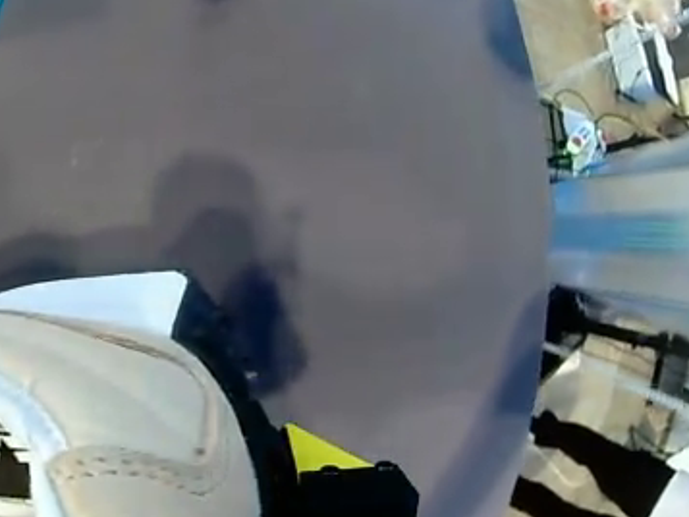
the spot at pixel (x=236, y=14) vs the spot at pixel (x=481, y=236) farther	spot at pixel (x=481, y=236)
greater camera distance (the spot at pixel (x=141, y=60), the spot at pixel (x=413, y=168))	spot at pixel (x=413, y=168)
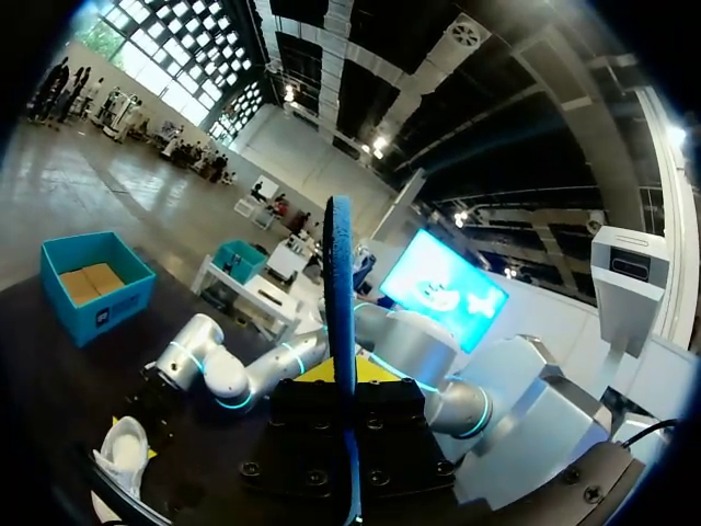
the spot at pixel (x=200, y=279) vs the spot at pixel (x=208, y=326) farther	spot at pixel (x=200, y=279)
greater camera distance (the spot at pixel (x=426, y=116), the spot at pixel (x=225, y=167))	spot at pixel (x=225, y=167)
